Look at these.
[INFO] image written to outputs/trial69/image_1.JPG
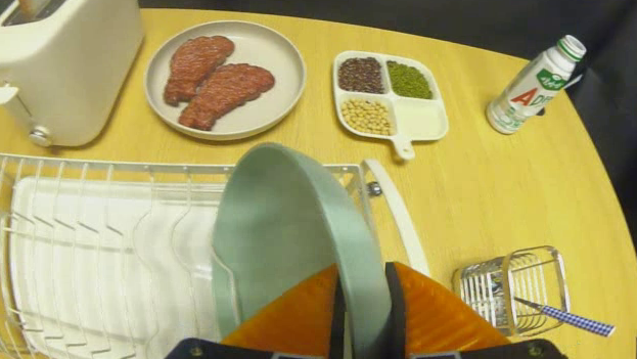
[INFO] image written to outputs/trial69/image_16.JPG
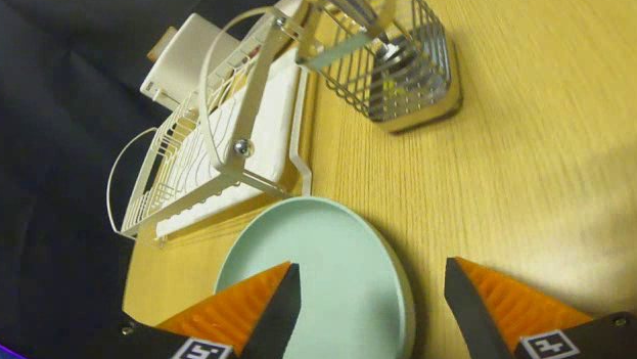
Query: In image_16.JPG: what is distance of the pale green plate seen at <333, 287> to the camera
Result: 22.8 cm
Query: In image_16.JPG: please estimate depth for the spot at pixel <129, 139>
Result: 100.7 cm
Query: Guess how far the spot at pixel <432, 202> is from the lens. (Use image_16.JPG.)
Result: 20.5 cm
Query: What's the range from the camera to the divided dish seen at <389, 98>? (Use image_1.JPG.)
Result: 42.3 cm
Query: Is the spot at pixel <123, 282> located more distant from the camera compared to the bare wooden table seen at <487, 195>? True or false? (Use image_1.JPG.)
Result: False
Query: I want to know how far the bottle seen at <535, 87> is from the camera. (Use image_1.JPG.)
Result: 36.2 cm
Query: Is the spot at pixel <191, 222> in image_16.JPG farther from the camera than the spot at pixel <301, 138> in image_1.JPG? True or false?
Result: True
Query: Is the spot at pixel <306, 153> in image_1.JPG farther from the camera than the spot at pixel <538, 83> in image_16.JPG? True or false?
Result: True
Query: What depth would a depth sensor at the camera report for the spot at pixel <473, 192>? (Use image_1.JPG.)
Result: 39.7 cm
